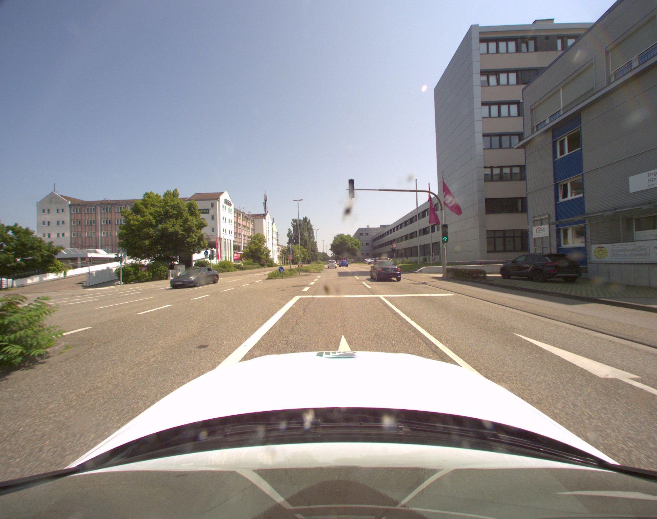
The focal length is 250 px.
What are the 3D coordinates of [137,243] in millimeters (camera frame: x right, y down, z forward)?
(-20825, -1504, 26172)

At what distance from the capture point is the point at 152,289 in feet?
60.6

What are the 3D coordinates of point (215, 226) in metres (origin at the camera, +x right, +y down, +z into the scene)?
(-27.53, -7.16, 57.31)

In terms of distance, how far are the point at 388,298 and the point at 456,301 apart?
94.6 inches

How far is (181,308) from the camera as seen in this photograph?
8.40 meters

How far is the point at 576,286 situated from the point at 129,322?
56.1 ft

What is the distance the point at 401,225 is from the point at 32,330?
64859 mm

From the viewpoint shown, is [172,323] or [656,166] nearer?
[172,323]

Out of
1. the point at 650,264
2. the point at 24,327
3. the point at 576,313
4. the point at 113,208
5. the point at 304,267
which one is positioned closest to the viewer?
the point at 24,327

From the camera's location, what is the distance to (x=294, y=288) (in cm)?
1374

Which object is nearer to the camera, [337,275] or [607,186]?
[607,186]

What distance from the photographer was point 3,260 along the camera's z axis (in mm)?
24273

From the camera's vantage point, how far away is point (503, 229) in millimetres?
24971

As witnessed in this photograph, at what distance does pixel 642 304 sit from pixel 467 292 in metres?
4.64

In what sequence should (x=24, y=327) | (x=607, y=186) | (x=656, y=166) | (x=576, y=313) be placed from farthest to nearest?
(x=607, y=186), (x=656, y=166), (x=576, y=313), (x=24, y=327)

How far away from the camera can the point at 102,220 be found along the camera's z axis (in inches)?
2323

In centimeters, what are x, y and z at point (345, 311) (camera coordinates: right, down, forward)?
(37, 155, 719)

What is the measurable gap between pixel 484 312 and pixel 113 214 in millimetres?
77977

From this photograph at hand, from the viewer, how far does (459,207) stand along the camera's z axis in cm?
2466

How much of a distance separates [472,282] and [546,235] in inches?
343

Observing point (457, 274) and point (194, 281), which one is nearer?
point (457, 274)

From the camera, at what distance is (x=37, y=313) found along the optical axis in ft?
12.7

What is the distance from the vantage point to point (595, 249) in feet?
41.7
